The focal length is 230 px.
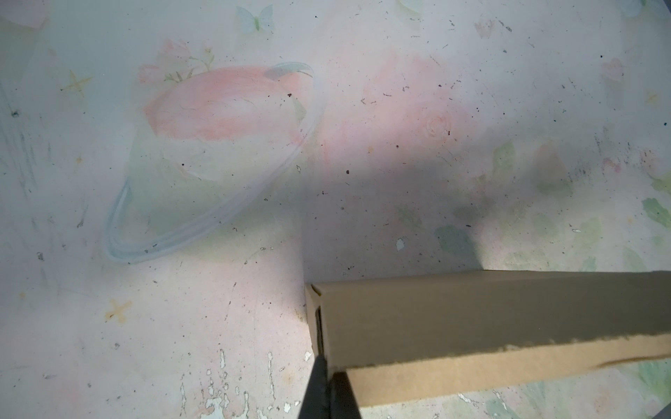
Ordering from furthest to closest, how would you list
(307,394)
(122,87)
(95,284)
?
(122,87) > (95,284) > (307,394)

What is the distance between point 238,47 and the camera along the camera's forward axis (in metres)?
0.268

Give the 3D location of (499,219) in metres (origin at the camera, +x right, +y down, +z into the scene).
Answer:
(0.208, -0.010, 0.282)

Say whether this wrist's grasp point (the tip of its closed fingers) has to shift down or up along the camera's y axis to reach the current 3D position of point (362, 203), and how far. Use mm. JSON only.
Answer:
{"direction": "up", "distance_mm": 77}

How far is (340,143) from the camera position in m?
0.269

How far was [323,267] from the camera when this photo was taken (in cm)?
25.2

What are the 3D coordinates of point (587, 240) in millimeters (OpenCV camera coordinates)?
(327, 13, 294)

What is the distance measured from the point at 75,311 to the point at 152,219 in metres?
0.103

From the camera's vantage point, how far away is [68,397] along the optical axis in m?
0.214

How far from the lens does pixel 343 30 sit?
11.23 inches

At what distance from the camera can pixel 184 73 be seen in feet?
0.844

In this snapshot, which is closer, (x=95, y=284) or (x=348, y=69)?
(x=95, y=284)

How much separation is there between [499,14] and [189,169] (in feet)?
1.426

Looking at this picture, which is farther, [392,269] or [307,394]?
[392,269]

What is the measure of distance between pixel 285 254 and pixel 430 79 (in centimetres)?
26.7

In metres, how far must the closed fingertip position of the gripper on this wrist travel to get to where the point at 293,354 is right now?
0.164

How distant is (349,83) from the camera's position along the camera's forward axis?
0.279m

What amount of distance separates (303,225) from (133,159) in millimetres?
185

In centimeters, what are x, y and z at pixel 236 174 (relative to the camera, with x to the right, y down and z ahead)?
(-9.7, -5.5, 25.2)

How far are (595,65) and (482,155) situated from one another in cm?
22.1

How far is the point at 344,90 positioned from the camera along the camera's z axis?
27.7 centimetres

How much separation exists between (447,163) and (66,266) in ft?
1.351

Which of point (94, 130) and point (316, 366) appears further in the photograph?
point (94, 130)

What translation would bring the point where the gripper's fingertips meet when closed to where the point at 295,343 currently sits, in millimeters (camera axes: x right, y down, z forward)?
(-30, 59, 147)

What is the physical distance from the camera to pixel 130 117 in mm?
246

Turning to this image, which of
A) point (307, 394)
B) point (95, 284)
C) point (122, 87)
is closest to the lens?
point (307, 394)

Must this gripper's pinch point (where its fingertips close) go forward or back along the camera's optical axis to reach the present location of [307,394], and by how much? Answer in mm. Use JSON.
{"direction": "back", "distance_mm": 21}
